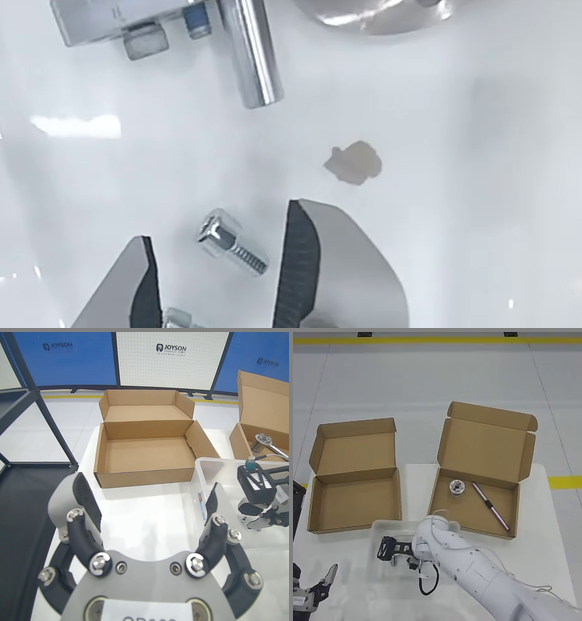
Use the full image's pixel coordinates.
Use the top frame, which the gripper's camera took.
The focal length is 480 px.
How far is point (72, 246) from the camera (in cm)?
15.9
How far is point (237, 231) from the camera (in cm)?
14.5
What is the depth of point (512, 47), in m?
0.110
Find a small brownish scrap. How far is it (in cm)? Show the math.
Position in the image: (351, 162)
Endpoints: (335, 146), (373, 177)
Size in pixels = √((373 - 335)² + (177 - 146)²) = 49 px
Real size ≈ 1.3 cm
Depth = focal length · real size / size in pixels = 480 · 1.3 / 49 = 12.7 cm
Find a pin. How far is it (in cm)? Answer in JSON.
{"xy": [181, 7], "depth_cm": 9.6}
